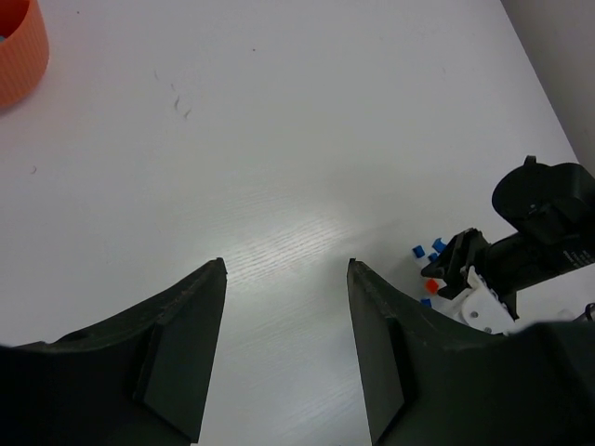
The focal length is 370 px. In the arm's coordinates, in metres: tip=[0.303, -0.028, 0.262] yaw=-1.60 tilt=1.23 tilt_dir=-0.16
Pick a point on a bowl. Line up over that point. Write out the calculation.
Bowl: at (19, 56)
Spot straight below the gripper: (204, 317)
Gap right in the image ~ -0.180 m
Gap up in the image ~ 0.204 m
Image right, in the arm's axes = (cos(yaw), sin(yaw)) = (cos(-1.60), sin(-1.60)) = (-0.029, -1.000)
Image up, in the arm's axes = (-sin(yaw), cos(yaw)) = (1.000, -0.029)
Move = gap right * image right + gap up * image up = -0.180 * (-0.029, -1.000) + 0.204 * (1.000, -0.029) = (0.209, 0.174) m
Goal = tip + move = (0.303, -0.028) + (0.209, 0.174) = (0.512, 0.146) m
Distance to move = sqrt(0.209**2 + 0.174**2) = 0.272 m
Lined up already (within 0.02 m)? 0.272 >= 0.02, so no
